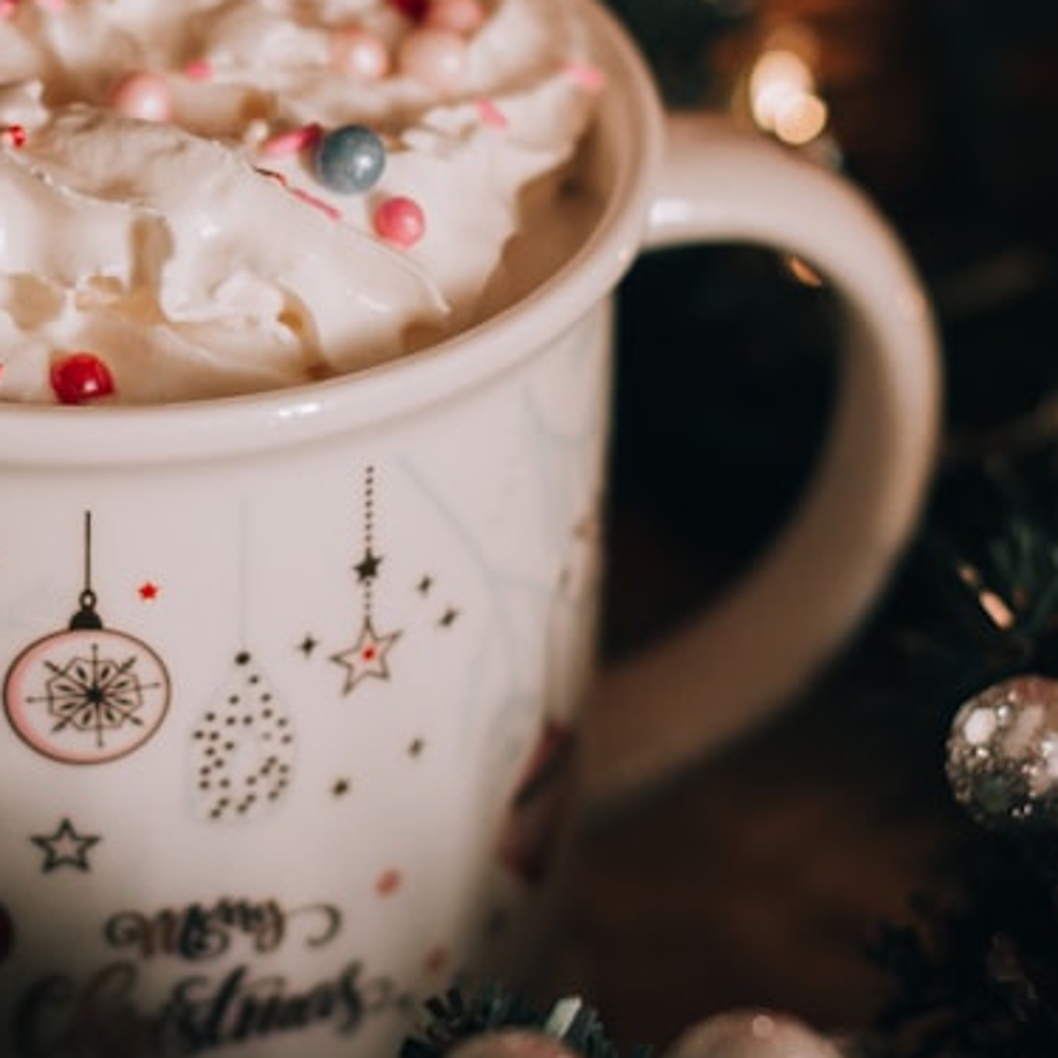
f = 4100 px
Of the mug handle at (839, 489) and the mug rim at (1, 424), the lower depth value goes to the mug rim.
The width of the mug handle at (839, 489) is 0.030 m.
